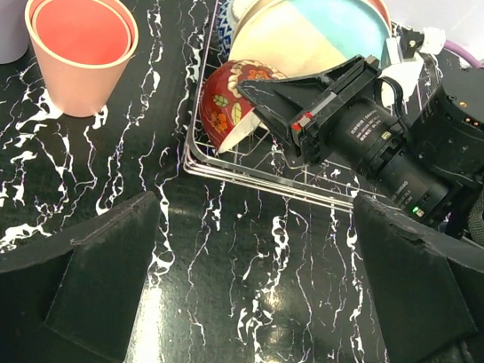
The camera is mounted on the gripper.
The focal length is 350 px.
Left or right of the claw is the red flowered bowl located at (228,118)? Going by the photo, left.
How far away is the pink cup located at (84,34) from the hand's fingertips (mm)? Something like 299 millimeters.
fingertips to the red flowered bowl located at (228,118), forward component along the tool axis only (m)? Still 0.176 meters.
